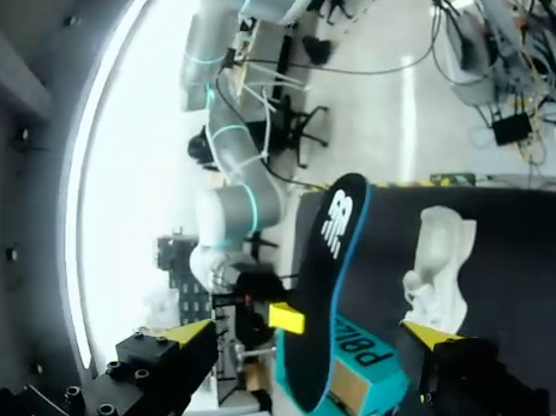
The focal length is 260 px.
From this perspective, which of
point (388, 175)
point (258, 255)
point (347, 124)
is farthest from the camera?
point (258, 255)

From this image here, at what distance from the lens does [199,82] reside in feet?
1.781

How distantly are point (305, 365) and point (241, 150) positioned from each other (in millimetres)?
442

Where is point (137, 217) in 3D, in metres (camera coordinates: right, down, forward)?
(-1.733, 0.082, 2.779)

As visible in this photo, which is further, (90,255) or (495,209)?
(90,255)

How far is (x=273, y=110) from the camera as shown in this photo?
2285 mm

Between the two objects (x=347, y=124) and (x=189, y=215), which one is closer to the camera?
(x=347, y=124)

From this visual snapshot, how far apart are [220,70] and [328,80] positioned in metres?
2.161

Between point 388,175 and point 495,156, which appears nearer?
point 495,156

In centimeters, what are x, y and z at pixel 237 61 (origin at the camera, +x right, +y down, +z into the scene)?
(-57.0, -188.2, 285.0)

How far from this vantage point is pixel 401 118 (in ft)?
4.847

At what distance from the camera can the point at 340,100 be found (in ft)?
7.007

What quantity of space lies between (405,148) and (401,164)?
0.375 ft

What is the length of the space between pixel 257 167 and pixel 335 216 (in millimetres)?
334

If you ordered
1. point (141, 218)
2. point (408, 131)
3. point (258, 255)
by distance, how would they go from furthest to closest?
point (258, 255)
point (141, 218)
point (408, 131)

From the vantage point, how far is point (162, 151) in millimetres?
2876

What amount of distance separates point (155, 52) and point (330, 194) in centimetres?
374.3

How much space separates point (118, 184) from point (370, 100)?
2880 millimetres

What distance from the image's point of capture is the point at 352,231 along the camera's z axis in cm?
20.0

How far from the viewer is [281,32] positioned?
3.362 meters

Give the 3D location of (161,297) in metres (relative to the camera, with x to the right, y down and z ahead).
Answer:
(-1.367, 0.992, 2.571)

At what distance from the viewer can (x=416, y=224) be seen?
1.701 feet

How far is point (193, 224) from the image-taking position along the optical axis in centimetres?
304.6
